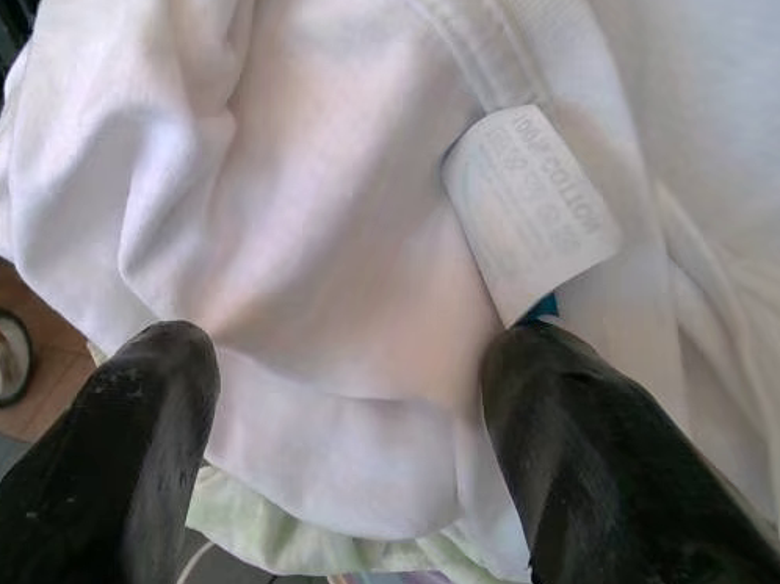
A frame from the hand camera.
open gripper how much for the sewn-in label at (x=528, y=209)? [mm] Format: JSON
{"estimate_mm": 20}

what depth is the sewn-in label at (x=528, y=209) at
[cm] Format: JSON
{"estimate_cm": 9.3}

